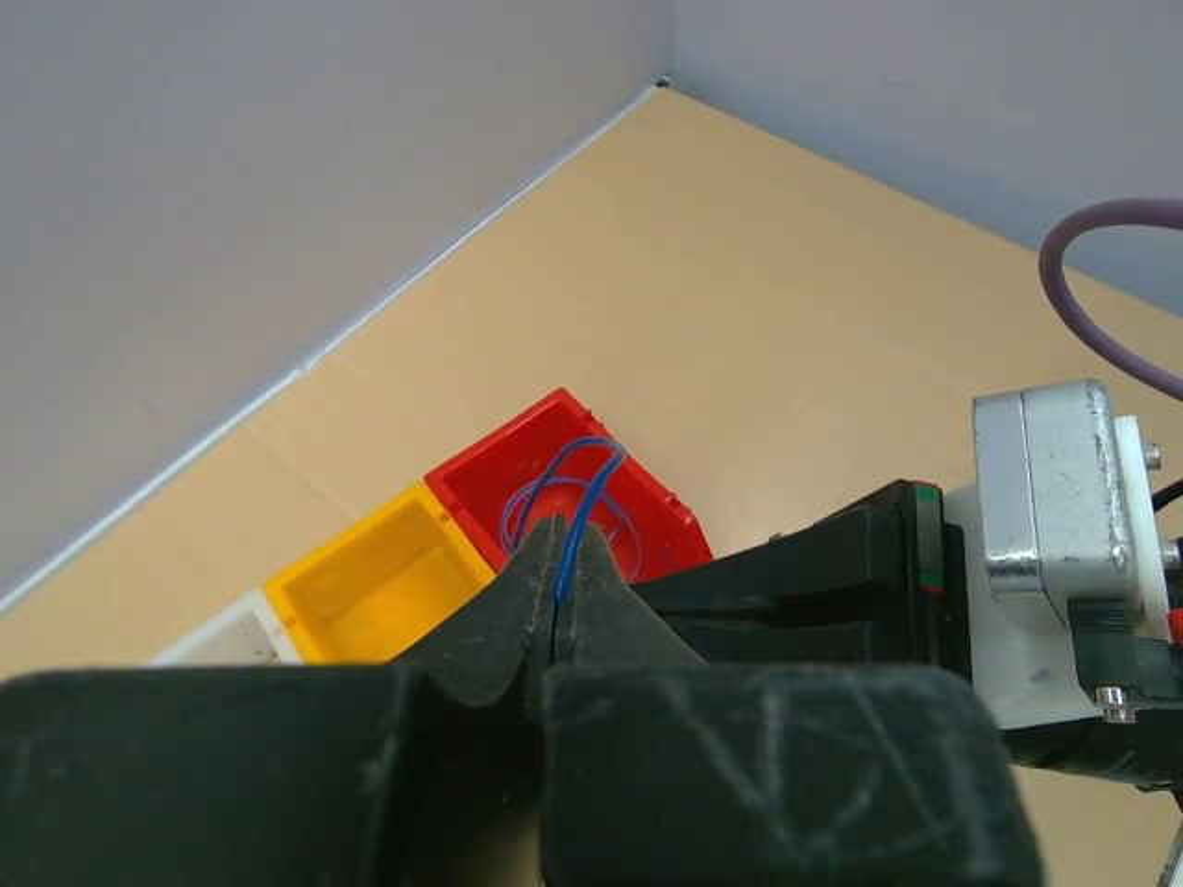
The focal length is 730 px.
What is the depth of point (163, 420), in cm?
56.6
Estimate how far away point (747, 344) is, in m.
0.638
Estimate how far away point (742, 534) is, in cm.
54.7
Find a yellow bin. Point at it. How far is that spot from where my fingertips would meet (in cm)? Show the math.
Where the fingertips would meet: pixel (568, 532), depth ≈ 14.9 cm
Yellow bin: pixel (400, 571), depth ≈ 53.3 cm
Ahead = object depth − fingertip depth = 53.3 − 14.9 = 38.4 cm
Right of the fingertips ≈ -13.9 cm
Down from the fingertips ≈ 7.1 cm
Total distance = √(ahead² + right² + down²) = √(38.4² + (-13.9)² + 7.1²) = 41.5 cm
